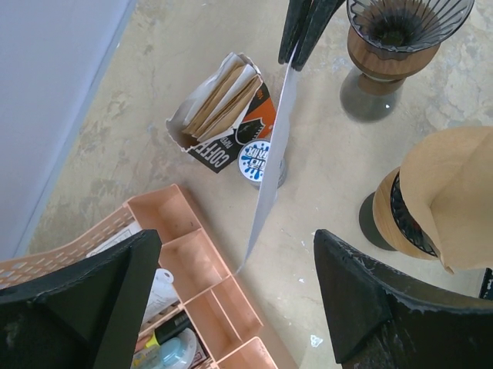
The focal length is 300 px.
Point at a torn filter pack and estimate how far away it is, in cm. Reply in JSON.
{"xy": [229, 111], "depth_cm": 38.5}
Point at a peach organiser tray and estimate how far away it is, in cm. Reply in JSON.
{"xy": [239, 337], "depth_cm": 38.4}
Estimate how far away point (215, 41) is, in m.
0.544
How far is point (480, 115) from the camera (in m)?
0.438
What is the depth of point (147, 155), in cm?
52.8
